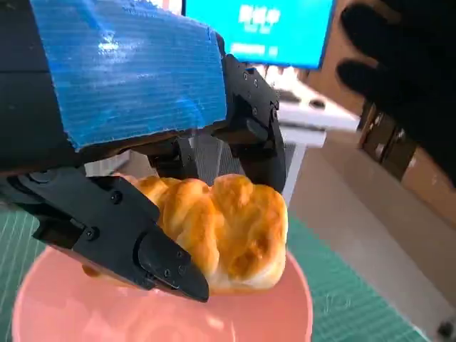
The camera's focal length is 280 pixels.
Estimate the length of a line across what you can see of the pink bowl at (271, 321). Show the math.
Physical size ≈ 19.7 cm
Opposite edges: (18, 294), (310, 294)
Apparent size = 310 − 18 = 292 px
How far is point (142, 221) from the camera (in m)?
0.10
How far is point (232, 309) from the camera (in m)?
0.26
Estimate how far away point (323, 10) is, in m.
1.04
